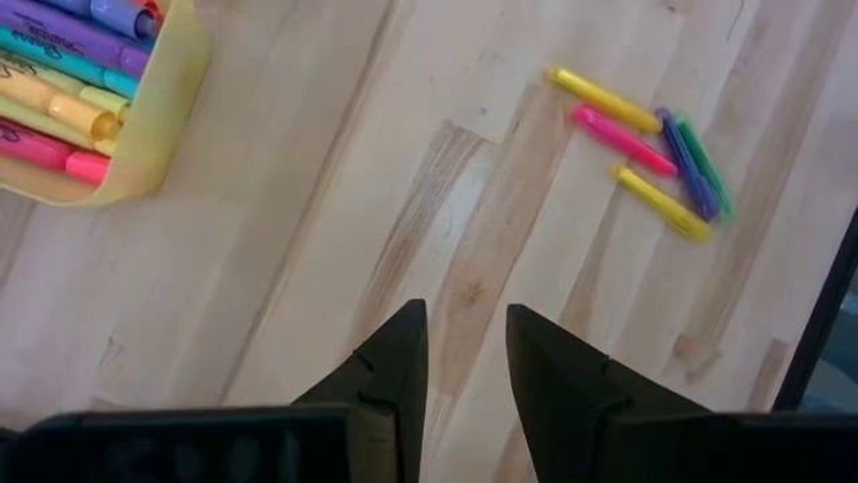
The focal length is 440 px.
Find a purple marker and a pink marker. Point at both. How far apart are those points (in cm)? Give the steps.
Purple marker: at (699, 188), depth ~ 30.0 cm
Pink marker: at (585, 114), depth ~ 29.1 cm
Offset across the image ~ 9.6 cm
Depth offset = 30.0 - 29.1 = 0.9 cm
Straight-line distance = sqrt(offset across the image**2 + depth offset**2) = sqrt(9.6**2 + 0.9**2) = 9.6 cm
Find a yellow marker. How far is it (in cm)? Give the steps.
Pixel: (611, 105)
Edges: (547, 71), (661, 128)
Apparent size = sqrt((661 - 547)**2 + (128 - 71)**2) = 127 px
Actual size ~ 8.8 cm
Distance = focal length * actual size / apparent size = 440 * 8.8 / 127 = 30.5 cm
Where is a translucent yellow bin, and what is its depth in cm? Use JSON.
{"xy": [162, 105], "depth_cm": 22.7}
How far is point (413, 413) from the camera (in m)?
0.078
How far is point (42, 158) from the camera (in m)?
0.235
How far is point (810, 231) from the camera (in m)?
0.323
